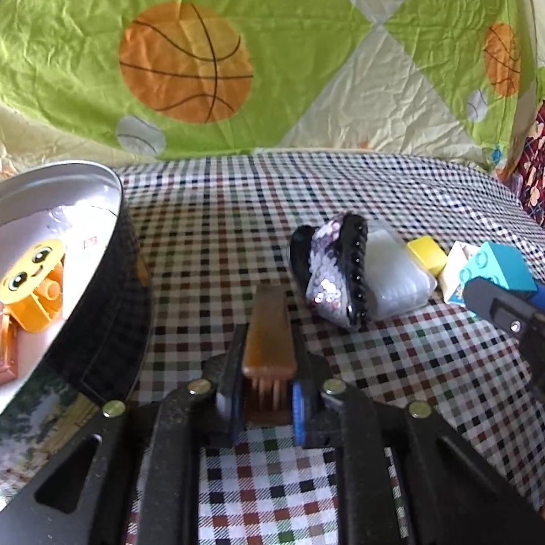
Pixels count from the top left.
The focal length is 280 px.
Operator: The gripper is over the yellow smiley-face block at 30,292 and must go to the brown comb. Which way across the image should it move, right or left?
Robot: right
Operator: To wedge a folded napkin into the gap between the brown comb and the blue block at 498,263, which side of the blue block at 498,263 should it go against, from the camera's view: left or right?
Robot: left
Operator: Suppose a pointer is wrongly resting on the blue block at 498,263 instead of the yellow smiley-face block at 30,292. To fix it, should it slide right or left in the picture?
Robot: left
